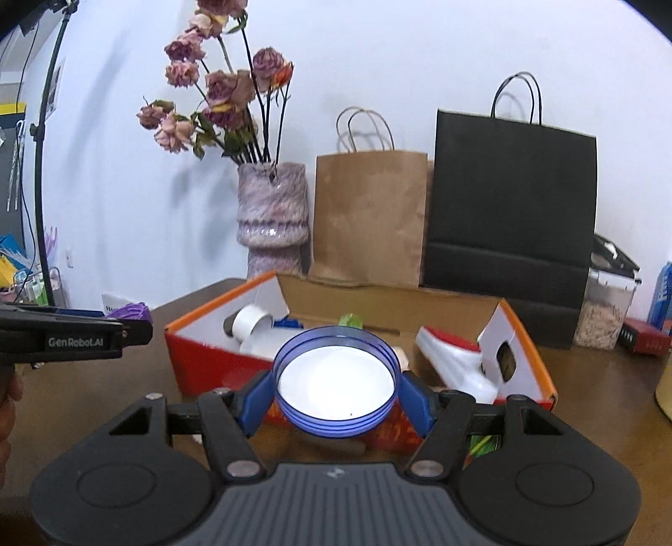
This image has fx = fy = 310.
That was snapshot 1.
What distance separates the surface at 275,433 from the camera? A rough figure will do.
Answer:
approx. 24cm
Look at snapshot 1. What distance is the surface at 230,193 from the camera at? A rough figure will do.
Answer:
approx. 65cm
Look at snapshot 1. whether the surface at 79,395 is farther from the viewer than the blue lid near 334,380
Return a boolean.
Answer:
true
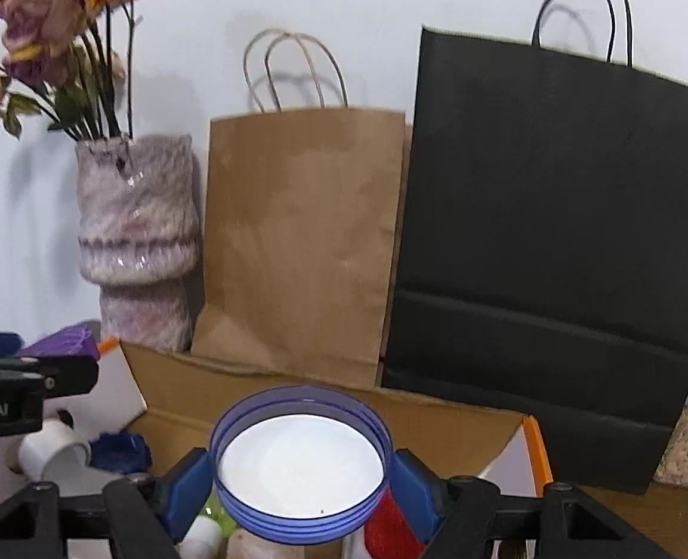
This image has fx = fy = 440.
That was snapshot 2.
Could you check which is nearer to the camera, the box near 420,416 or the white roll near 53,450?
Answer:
the white roll
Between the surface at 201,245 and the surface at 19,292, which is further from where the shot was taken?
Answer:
the surface at 19,292
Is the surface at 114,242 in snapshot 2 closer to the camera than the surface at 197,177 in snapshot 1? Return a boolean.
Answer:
true
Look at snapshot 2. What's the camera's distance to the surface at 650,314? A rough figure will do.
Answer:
approx. 26cm
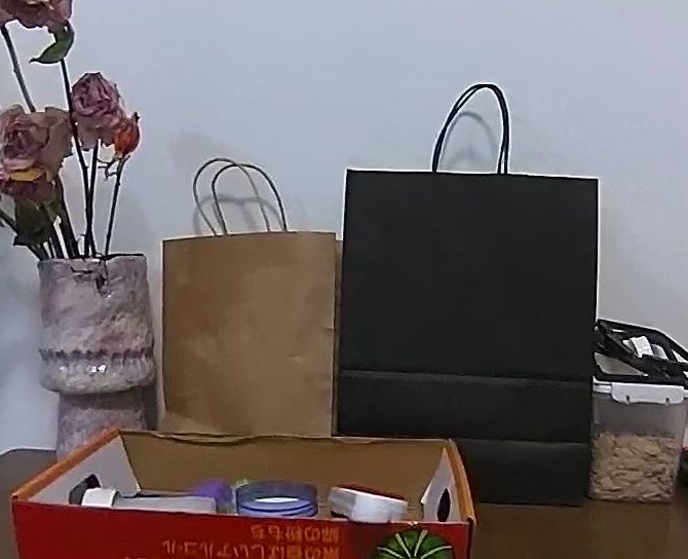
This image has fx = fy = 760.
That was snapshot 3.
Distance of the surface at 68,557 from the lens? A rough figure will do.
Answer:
approx. 49cm
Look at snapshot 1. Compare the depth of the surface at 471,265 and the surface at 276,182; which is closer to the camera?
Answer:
the surface at 471,265
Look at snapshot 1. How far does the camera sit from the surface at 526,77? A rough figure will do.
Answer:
approx. 36cm
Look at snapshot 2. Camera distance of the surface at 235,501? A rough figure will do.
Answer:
approx. 12cm
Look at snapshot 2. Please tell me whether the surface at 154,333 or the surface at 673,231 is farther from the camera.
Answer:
the surface at 154,333
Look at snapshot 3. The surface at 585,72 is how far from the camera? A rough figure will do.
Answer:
approx. 82cm
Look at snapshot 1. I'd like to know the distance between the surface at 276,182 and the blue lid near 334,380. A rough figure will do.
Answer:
approx. 42cm
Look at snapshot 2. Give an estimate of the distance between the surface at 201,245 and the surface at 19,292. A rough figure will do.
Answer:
approx. 46cm
